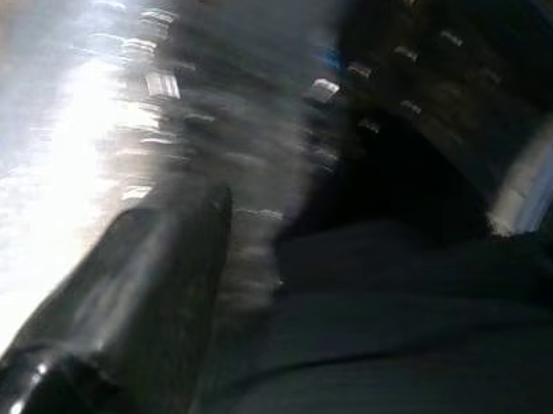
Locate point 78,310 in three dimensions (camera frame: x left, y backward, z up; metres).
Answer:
(0.021, -0.062, -0.011)

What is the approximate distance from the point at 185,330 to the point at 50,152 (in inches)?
3.21

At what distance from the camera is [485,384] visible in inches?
3.34

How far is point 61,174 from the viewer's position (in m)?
0.13

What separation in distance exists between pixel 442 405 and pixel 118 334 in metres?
0.05

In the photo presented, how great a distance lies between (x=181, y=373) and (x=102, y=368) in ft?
0.06

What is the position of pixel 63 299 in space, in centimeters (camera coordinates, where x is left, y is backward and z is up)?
(2.4, -6.4, -1.0)

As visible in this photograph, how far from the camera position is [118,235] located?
72mm

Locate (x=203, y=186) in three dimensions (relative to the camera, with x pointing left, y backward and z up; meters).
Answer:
(0.012, -0.091, 0.004)

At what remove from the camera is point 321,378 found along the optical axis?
0.298ft

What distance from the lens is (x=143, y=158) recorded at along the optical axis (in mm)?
122

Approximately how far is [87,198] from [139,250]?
0.06 m

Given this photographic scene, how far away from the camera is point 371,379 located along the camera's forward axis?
88 mm

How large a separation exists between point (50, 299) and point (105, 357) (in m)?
0.01

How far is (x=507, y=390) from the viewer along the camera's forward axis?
0.08 metres

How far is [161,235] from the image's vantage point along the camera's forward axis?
0.238 ft

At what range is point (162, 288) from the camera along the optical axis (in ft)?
0.22
